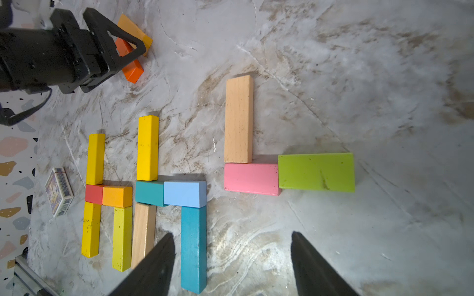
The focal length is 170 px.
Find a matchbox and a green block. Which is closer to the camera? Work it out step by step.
Matchbox: at (59, 190), depth ≈ 35.7 cm
Green block: at (316, 172), depth ≈ 14.6 cm
Compare the depths: 14.6 < 35.7
Closer to the camera: green block
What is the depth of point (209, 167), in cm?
21.2
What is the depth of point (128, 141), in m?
0.291
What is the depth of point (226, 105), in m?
0.192
